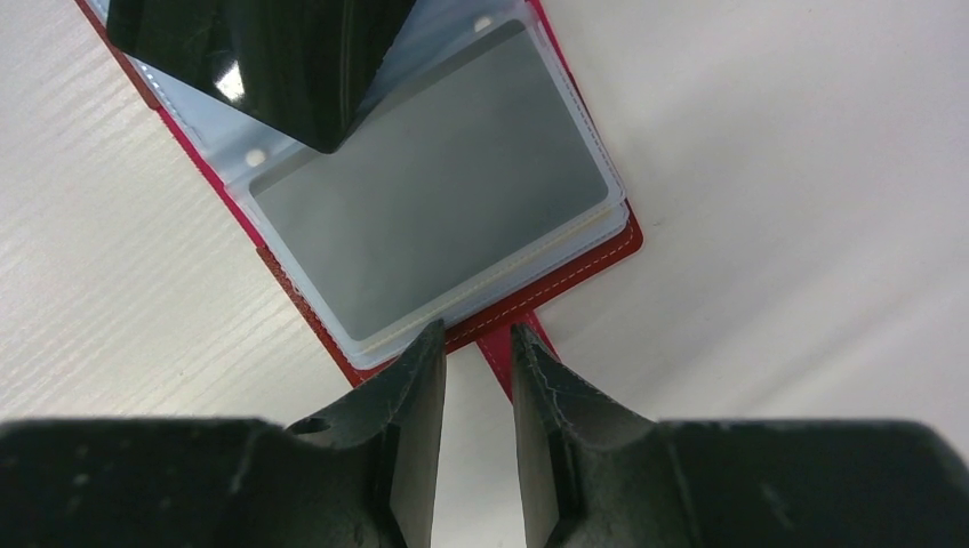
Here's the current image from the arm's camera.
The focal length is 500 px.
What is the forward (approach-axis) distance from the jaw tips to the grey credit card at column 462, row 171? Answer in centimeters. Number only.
2.5

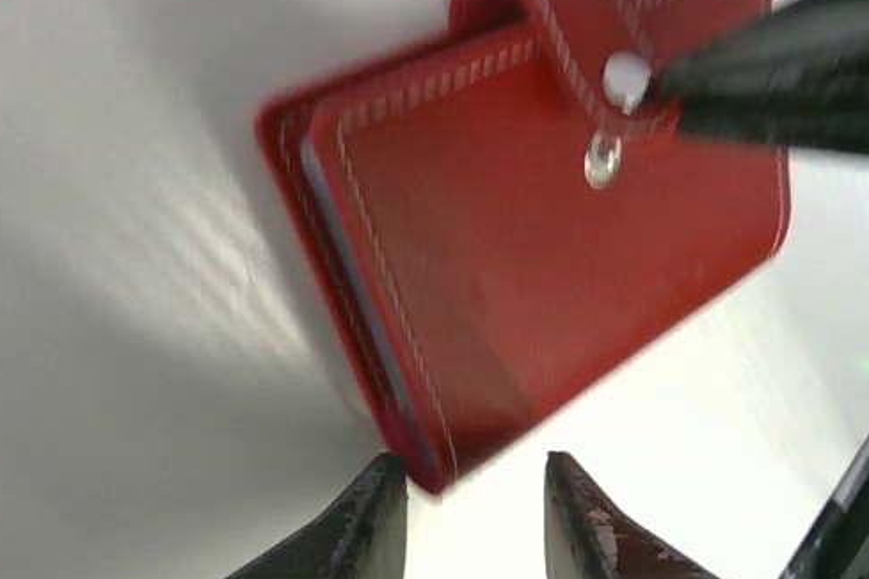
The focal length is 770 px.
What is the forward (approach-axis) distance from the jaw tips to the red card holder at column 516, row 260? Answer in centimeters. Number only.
2.0

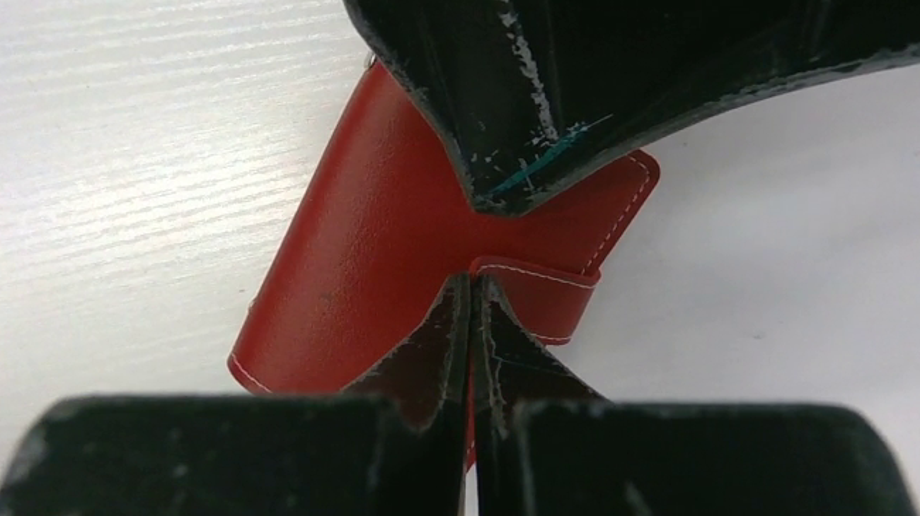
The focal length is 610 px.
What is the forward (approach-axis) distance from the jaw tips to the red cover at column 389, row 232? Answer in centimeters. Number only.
1.1

